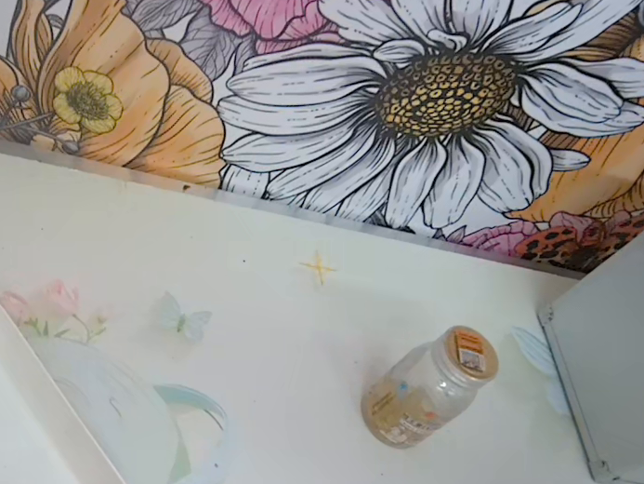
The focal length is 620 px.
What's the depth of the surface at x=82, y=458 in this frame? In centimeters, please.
It's roughly 35 cm from the lens.
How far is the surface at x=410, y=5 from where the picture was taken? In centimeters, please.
It's 51 cm away.
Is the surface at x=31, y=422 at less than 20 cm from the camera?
no
